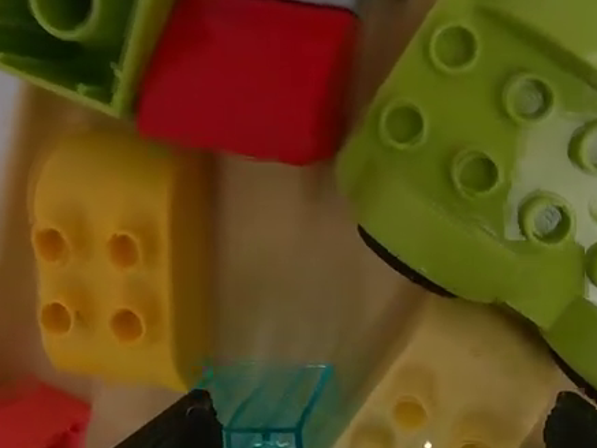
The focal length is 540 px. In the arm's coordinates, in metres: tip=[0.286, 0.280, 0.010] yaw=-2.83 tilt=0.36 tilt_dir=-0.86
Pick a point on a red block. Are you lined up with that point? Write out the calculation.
Red block: at (249, 74)
Spot straight below the gripper: (393, 381)
Gap right in the picture ≈ -0.023 m
Gap up in the picture ≈ 0.061 m
Picture right, in the arm's axes = (cos(yaw), sin(yaw)) = (cos(-2.83), sin(-2.83)) = (-0.952, -0.307)
Picture up, in the arm's axes = (-sin(yaw), cos(yaw)) = (0.307, -0.952)
Move = gap right · picture right + gap up · picture up = -0.023 · (-0.952, -0.307) + 0.061 · (0.307, -0.952) = (0.041, -0.051) m
New position = tip + move = (0.286, 0.280) + (0.041, -0.051) = (0.327, 0.229) m
Distance to move = √(0.041² + (-0.051)²) = 0.065 m
Lined up (within 0.02 m)? 0.065 ≥ 0.02, so no
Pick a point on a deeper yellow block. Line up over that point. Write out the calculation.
Deeper yellow block: at (115, 258)
Spot straight below the gripper: (393, 381)
Gap right in the picture ≈ -0.059 m
Gap up in the picture ≈ 0.026 m
Picture right, in the arm's axes = (cos(yaw), sin(yaw)) = (cos(-2.83), sin(-2.83)) = (-0.952, -0.307)
Picture up, in the arm's axes = (-sin(yaw), cos(yaw)) = (0.307, -0.952)
Move = gap right · picture right + gap up · picture up = -0.059 · (-0.952, -0.307) + 0.026 · (0.307, -0.952) = (0.064, -0.007) m
New position = tip + move = (0.286, 0.280) + (0.064, -0.007) = (0.350, 0.273) m
Distance to move = √(0.064² + (-0.007)²) = 0.064 m
Lined up before moving (within 0.02 m)? 0.064 ≥ 0.02, so no
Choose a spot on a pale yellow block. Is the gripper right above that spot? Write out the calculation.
Pale yellow block: at (421, 421)
Spot straight below the gripper: (393, 381)
Gap right in the picture ≈ 0.006 m
Gap up in the picture ≈ -0.008 m
Picture right, in the arm's axes = (cos(yaw), sin(yaw)) = (cos(-2.83), sin(-2.83)) = (-0.952, -0.307)
Picture up, in the arm's axes = (-sin(yaw), cos(yaw)) = (0.307, -0.952)
Move = gap right · picture right + gap up · picture up = 0.006 · (-0.952, -0.307) + (-0.008) · (0.307, -0.952) = (-0.008, 0.006) m
New position = tip + move = (0.286, 0.280) + (-0.008, 0.006) = (0.278, 0.286) m
Distance to move = √((-0.008)² + 0.006²) = 0.010 m
Lined up (within 0.02 m)? 0.010 < 0.02, so yes
